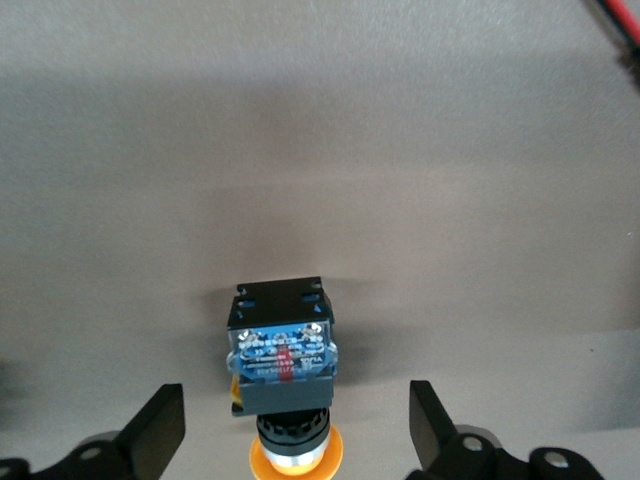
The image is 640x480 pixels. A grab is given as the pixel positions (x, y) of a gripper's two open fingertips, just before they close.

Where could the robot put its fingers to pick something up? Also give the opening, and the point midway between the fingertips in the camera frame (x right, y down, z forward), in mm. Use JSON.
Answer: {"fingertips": [[204, 343], [357, 331]], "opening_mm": 60, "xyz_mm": [-16, 36, 151]}

